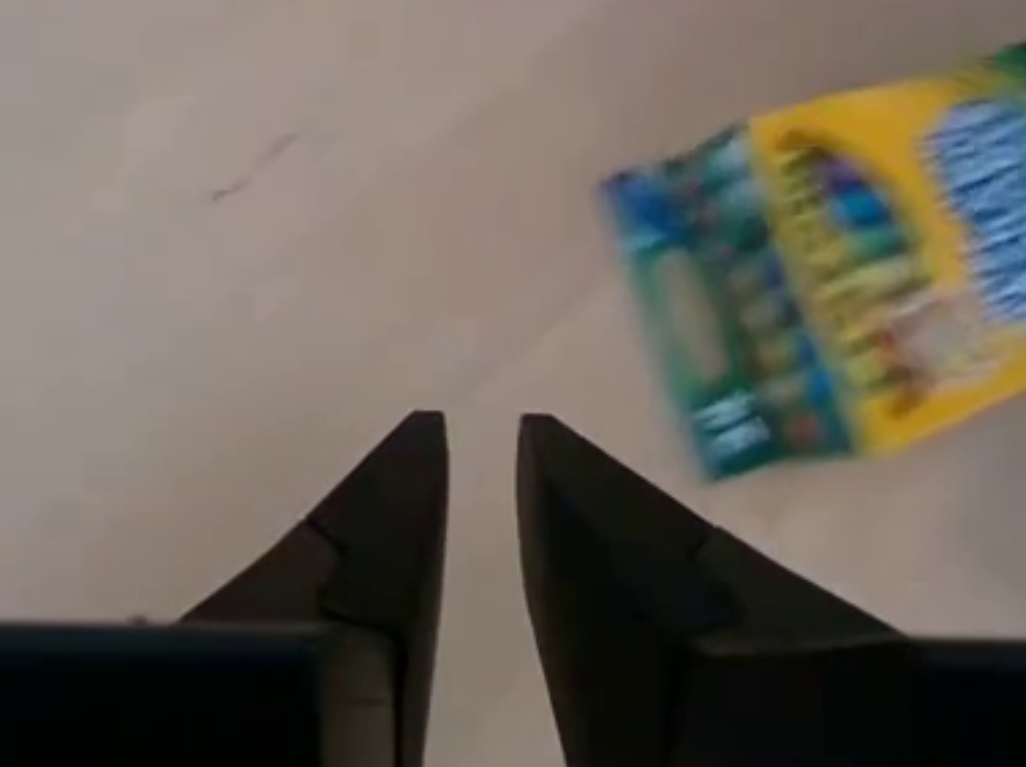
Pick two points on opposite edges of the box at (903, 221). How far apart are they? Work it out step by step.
Actual size ≈ 7.0 cm
Endpoints: (852, 90), (978, 411)
Size in the image = √((978 - 852)² + (411 - 90)²) = 345 px
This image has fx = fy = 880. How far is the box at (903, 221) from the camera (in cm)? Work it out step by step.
Depth = focal length × actual size / size in the image = 880 × 7.0 / 345 = 17.9 cm
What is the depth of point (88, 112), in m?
0.182
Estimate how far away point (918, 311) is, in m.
0.174
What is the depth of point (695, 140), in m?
0.203
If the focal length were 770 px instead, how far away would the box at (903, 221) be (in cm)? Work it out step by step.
Depth = focal length × actual size / size in the image = 770 × 7.0 / 345 = 15.6 cm
